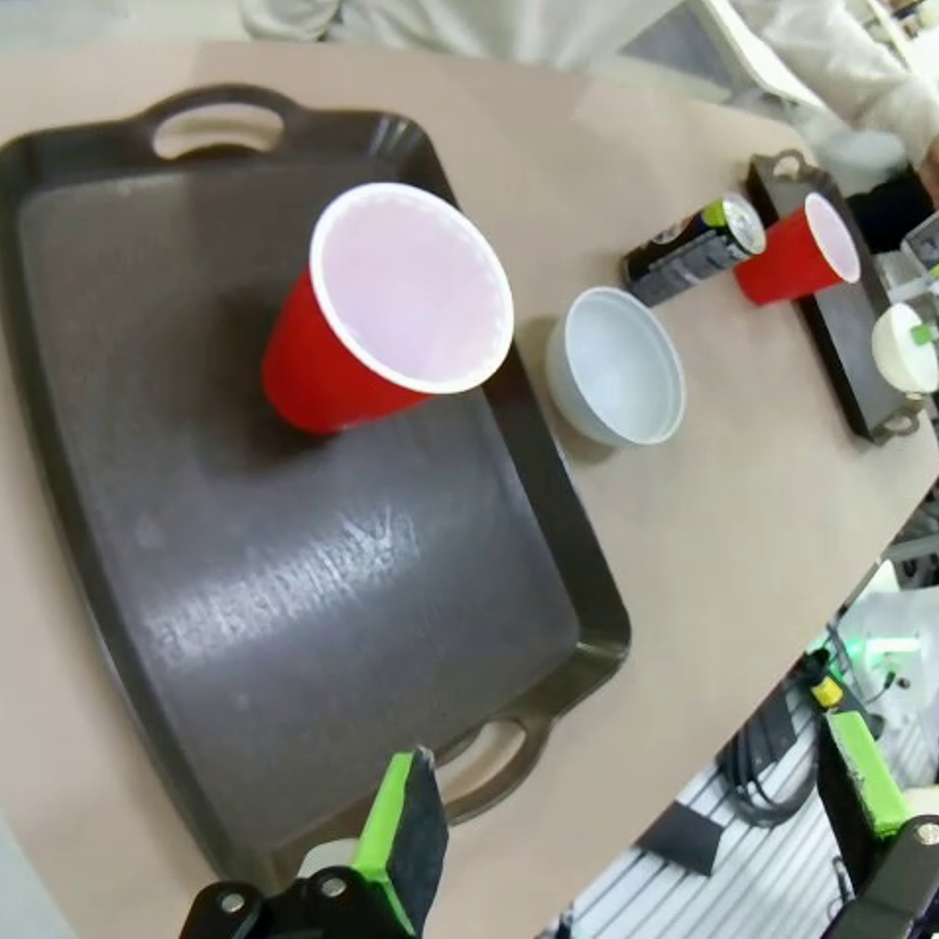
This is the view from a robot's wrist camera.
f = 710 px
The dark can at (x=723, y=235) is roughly 1.9 inches across.
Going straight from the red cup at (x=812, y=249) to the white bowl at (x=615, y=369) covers 10.8 inches.
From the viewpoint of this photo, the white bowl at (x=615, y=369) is 20.8 inches away.
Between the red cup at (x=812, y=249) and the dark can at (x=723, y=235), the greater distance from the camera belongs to the red cup.
